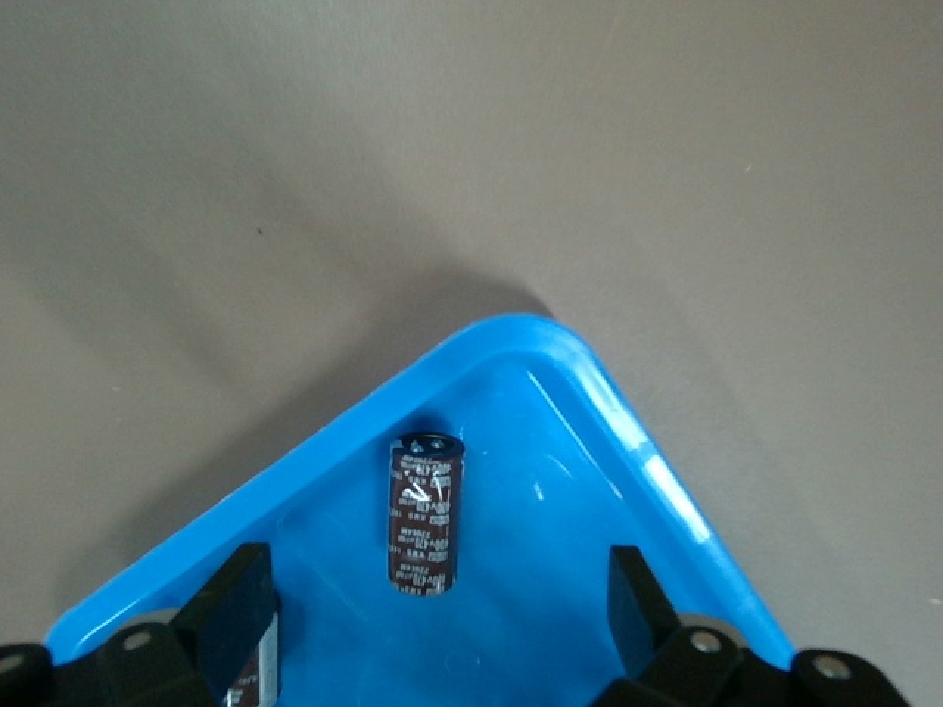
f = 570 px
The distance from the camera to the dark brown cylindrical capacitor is 21.7 cm.
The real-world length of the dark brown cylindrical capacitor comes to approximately 6.5 cm.
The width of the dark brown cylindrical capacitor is 2.7 cm.
